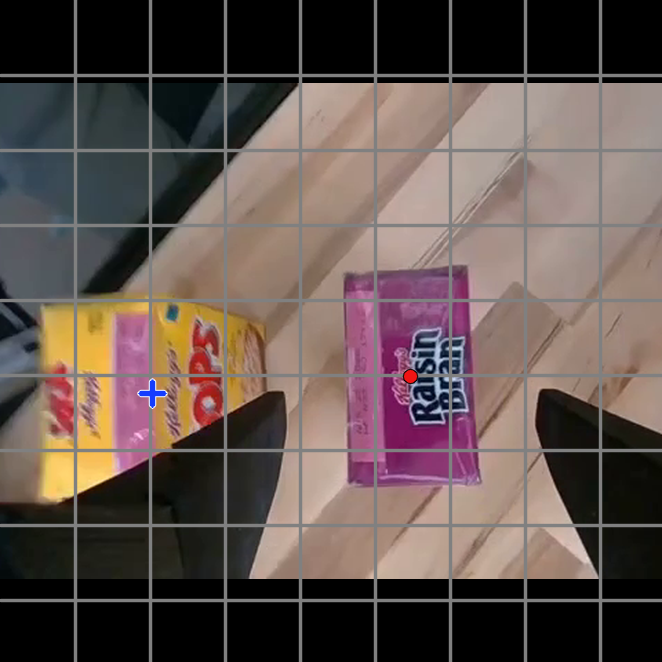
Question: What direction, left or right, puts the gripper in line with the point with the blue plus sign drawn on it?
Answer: left

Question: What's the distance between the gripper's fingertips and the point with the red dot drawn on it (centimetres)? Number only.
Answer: 3.3

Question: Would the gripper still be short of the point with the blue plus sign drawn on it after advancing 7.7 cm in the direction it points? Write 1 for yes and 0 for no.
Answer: 0

